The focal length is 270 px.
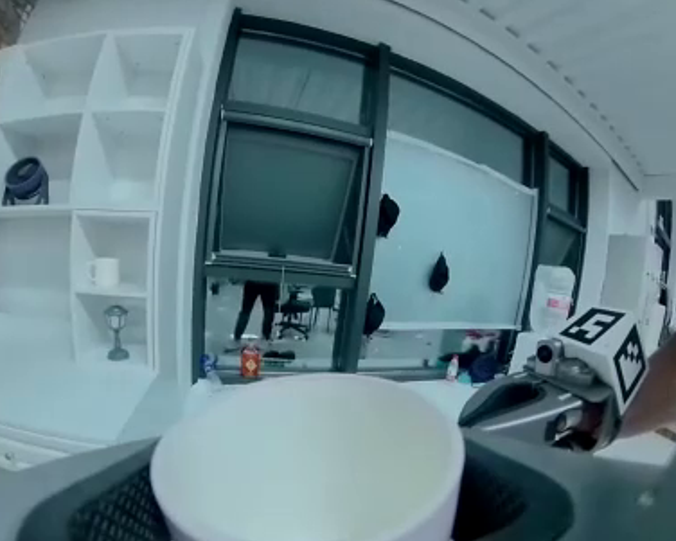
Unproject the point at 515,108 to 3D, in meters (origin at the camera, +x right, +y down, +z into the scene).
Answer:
(1.481, -1.360, 1.964)

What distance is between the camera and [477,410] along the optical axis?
21.3cm

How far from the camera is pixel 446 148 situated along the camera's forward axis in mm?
1914

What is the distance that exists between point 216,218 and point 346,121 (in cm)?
91.3

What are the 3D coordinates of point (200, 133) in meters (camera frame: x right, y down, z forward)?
(-0.591, -0.629, 1.071)

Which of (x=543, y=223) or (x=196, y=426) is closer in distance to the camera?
(x=196, y=426)

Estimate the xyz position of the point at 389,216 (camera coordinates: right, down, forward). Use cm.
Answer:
(30.5, -32.2, 162.4)

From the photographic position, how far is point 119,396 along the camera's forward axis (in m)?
0.530

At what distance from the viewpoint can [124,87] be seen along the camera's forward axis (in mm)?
775

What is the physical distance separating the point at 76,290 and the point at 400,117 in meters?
2.008

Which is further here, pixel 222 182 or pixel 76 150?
pixel 222 182

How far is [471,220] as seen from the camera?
1969mm

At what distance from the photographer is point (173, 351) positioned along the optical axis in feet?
2.965

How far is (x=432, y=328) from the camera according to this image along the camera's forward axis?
1903 millimetres

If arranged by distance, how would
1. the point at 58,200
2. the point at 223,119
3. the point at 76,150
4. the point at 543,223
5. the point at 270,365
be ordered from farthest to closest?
the point at 543,223, the point at 270,365, the point at 223,119, the point at 58,200, the point at 76,150

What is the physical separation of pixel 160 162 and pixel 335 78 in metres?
1.402

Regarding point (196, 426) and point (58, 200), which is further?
point (58, 200)

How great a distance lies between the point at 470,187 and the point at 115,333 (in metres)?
2.267

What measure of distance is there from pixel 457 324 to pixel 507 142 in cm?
163.0

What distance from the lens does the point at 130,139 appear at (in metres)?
0.837

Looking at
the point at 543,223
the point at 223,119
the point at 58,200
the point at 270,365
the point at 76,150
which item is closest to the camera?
the point at 76,150

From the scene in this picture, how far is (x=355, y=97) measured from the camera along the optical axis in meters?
1.668

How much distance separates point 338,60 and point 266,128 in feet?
2.522
